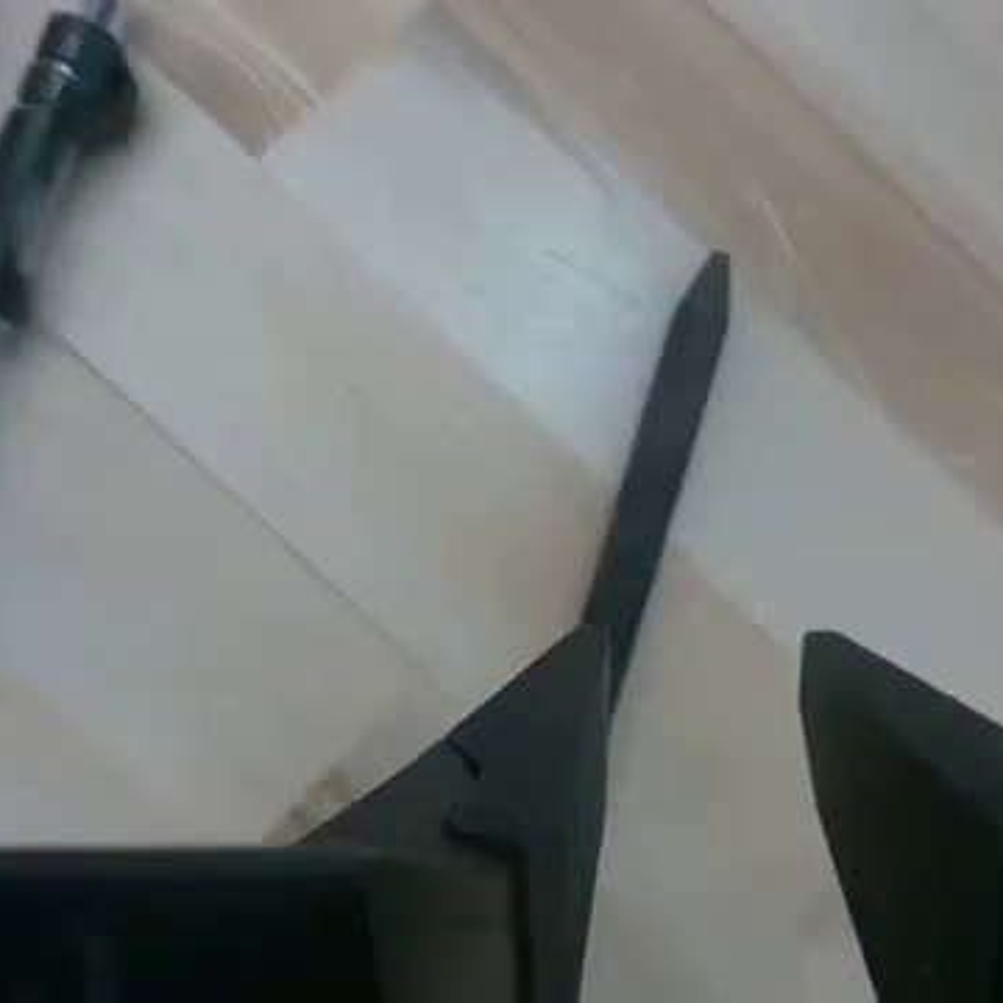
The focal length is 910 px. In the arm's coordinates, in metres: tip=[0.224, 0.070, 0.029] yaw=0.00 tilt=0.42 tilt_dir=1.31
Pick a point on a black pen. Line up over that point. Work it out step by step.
Black pen: pixel (661, 477)
Going straight down, the gripper lands at: (653, 626)
Error right in the picture ≈ 0.002 m
Error up in the picture ≈ 0.026 m
Picture right, in the arm's axes = (cos(yaw), sin(yaw)) = (cos(0.00), sin(0.00)) = (1.000, 0.000)
Picture up, in the arm's axes = (-sin(yaw), cos(yaw)) = (0.000, 1.000)
Move = error right · picture right + error up · picture up = 0.002 · (1.000, 0.000) + 0.026 · (0.000, 1.000) = (0.002, 0.026) m
Target = tip + move = (0.224, 0.070) + (0.002, 0.026) = (0.226, 0.096) m
Length of the move = √(0.002² + 0.026²) = 0.026 m
Already lined up (within 0.02 m)? 0.026 ≥ 0.02, so no
